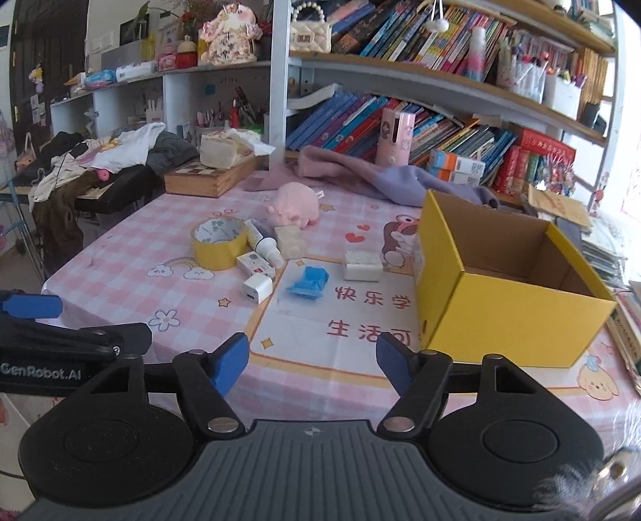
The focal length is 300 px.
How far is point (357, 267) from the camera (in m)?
0.401
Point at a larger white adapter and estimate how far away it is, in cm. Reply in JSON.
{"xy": [361, 267], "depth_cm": 40.1}
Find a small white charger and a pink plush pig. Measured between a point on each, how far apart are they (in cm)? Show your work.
Small white charger: at (257, 287), depth: about 35.2 cm
Pink plush pig: at (295, 204), depth: about 47.3 cm
Gap across the image: about 13.0 cm
Depth gap = 47.3 - 35.2 = 12.1 cm
Total distance = sqrt(gap across the image^2 + depth gap^2) = sqrt(13.0^2 + 12.1^2) = 17.8 cm
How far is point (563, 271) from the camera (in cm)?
33.0
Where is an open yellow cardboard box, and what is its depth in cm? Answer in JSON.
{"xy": [513, 321], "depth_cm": 25.4}
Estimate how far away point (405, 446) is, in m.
0.049
